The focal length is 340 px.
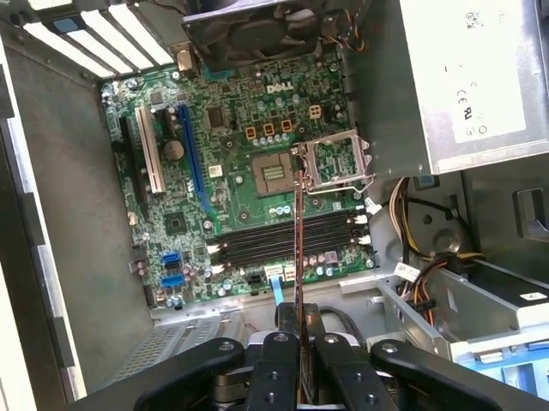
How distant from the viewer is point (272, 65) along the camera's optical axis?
0.342m

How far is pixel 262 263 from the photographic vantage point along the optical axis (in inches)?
13.98

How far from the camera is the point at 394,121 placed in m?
0.248

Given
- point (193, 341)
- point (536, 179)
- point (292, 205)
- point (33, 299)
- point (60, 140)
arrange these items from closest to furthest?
point (33, 299) < point (536, 179) < point (60, 140) < point (193, 341) < point (292, 205)

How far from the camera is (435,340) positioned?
22.2cm

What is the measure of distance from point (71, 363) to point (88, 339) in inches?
2.12

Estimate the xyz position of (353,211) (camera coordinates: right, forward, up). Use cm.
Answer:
(7.8, 33.7, -0.2)

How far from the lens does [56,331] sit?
20.7 centimetres

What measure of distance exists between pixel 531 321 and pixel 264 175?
9.59 inches

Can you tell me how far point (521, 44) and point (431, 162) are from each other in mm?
87

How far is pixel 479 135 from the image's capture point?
20.3cm

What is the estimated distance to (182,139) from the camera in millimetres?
346

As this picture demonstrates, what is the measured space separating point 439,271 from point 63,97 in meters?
0.369

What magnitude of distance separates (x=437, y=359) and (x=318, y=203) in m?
0.256

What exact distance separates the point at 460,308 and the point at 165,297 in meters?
0.282

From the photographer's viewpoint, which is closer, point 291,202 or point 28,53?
point 28,53

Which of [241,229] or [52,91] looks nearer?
[52,91]

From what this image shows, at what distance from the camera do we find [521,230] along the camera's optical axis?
0.686ft

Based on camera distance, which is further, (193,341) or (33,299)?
(193,341)

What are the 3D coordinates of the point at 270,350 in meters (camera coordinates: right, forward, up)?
(-0.001, 0.102, -0.043)

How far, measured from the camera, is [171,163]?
1.148 feet

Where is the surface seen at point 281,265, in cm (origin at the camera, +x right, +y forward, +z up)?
(0.7, 35.2, -5.8)

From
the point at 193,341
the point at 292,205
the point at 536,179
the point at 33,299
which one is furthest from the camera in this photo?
the point at 292,205
